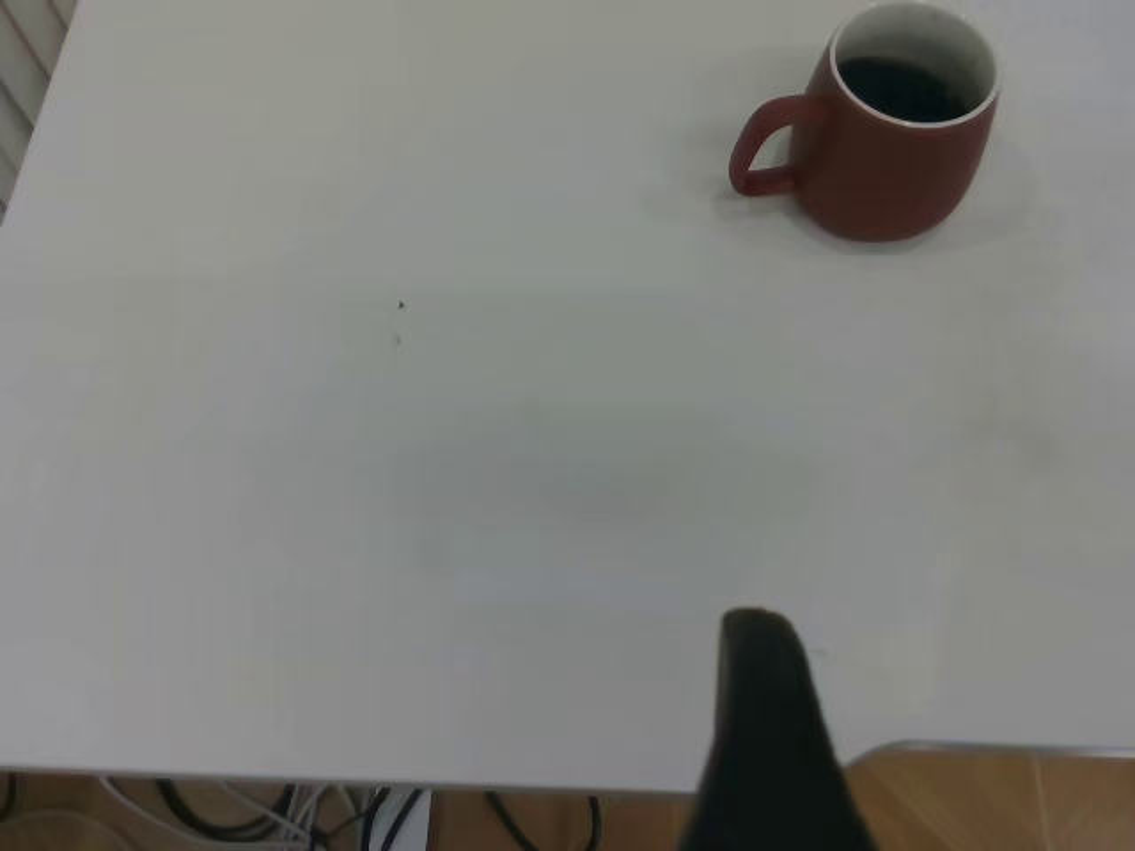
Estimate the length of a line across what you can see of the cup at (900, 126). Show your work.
Real size ≈ 8.9 cm
Edges: (808, 87), (979, 160)
Size in the image = √((979 − 808)² + (160 − 87)²) = 186 px
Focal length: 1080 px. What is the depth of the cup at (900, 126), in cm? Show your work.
Depth = focal length × real size / size in the image = 1080 × 8.9 / 186 = 51.7 cm
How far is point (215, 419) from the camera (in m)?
0.529
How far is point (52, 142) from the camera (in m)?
0.604
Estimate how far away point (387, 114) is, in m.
0.608
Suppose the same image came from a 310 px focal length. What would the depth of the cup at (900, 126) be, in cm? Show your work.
Depth = focal length × real size / size in the image = 310 × 8.9 / 186 = 14.8 cm
